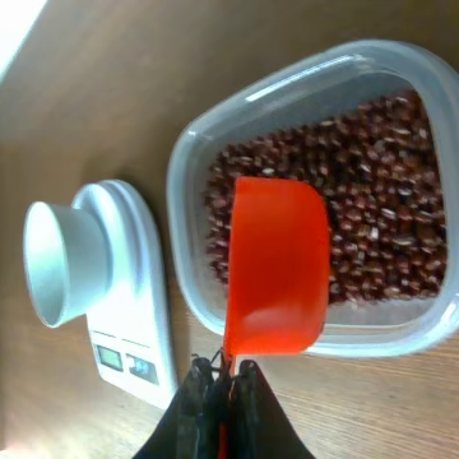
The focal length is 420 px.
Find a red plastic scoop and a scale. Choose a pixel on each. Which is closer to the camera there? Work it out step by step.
Red plastic scoop: pixel (279, 227), depth: about 9.5 cm
Scale: pixel (129, 325), depth: about 40.4 cm
Compare the depths: 9.5 < 40.4
Answer: red plastic scoop
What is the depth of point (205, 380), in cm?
7.9
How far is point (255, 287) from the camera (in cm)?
9.1
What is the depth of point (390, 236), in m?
0.171
